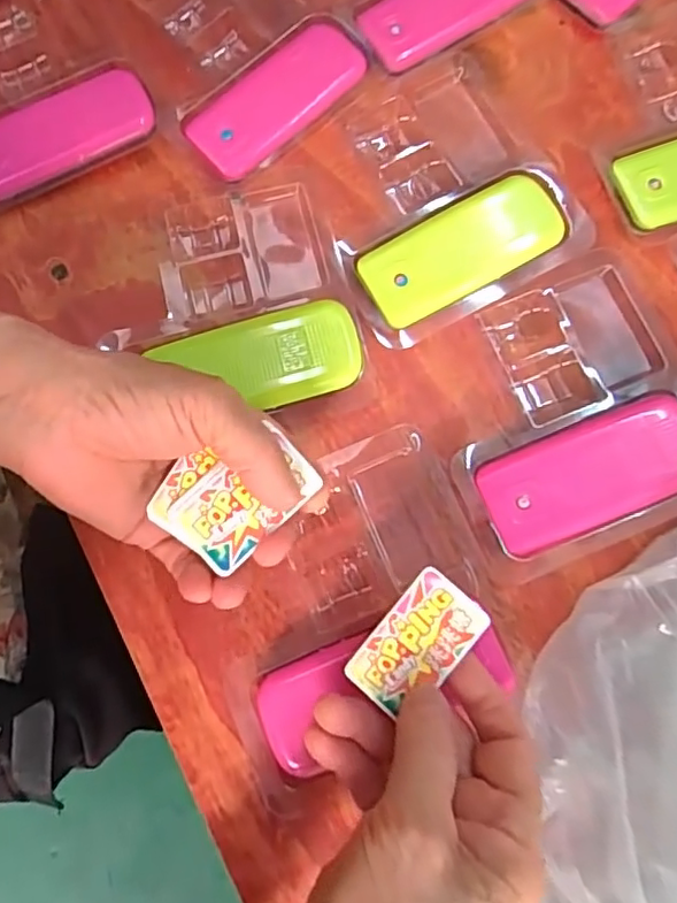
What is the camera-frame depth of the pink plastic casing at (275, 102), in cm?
35.2
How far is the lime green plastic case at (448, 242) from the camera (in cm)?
33.3
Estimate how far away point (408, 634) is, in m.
0.245
